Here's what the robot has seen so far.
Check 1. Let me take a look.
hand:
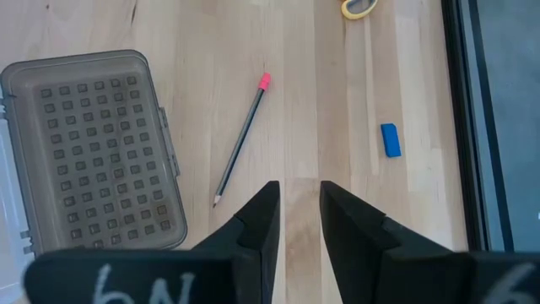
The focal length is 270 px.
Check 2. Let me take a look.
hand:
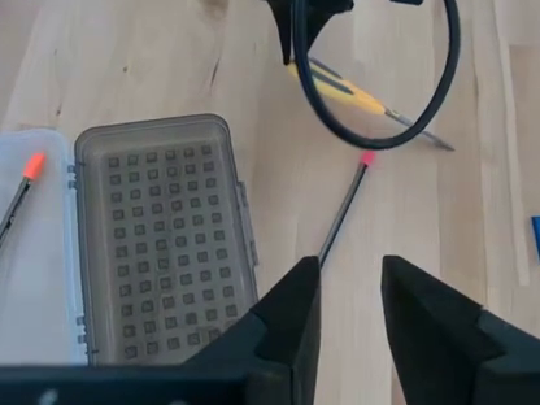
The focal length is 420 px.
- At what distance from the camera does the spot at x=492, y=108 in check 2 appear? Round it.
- ~18 inches
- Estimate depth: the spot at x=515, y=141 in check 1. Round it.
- ~18 inches
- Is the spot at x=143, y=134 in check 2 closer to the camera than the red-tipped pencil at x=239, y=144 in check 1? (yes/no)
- no
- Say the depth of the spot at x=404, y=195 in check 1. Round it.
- ~16 inches
